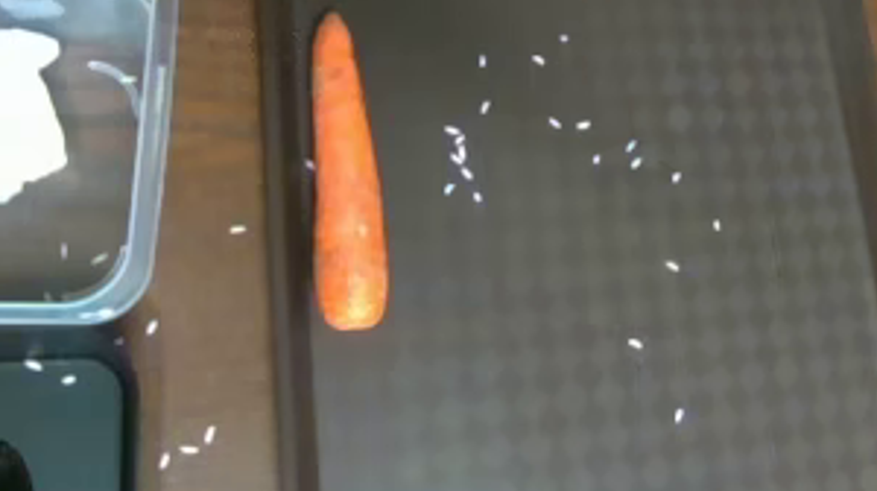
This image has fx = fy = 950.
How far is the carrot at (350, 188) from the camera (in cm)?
41.0
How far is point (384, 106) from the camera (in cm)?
42.0
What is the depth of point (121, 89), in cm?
39.2
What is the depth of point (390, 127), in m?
0.418
